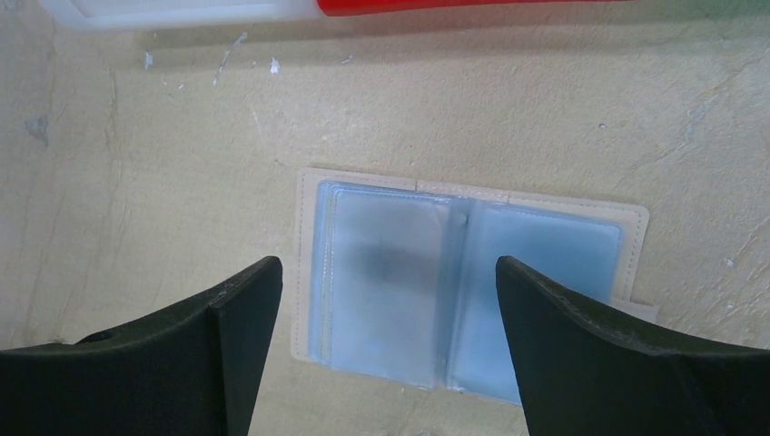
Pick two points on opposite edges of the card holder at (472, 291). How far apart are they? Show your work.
True span ≈ 10.4 cm
Edge pixels: (460, 391), (484, 187)
Span in the image = √((484 - 460)² + (391 - 187)²) = 205 px
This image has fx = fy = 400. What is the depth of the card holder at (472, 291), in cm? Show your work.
Distance from the camera = focal length × true span / span in the image = 400 × 10.4 / 205 = 20.3 cm
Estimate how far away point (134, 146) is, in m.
0.21
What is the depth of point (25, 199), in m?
0.23
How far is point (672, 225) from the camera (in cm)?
16.9
